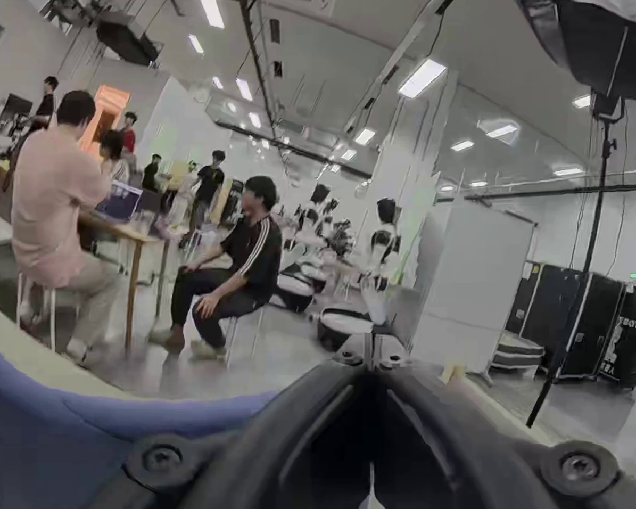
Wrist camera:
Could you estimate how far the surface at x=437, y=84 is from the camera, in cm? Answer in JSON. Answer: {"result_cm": 521.2}
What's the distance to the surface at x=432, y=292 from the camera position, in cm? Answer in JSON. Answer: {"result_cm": 281.4}
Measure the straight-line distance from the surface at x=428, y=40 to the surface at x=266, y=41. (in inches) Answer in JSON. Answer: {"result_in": 159.5}
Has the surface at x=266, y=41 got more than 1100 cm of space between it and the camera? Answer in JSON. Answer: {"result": false}
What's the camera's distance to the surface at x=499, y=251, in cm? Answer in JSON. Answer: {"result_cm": 269.6}
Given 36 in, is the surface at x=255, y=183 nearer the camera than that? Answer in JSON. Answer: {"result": false}
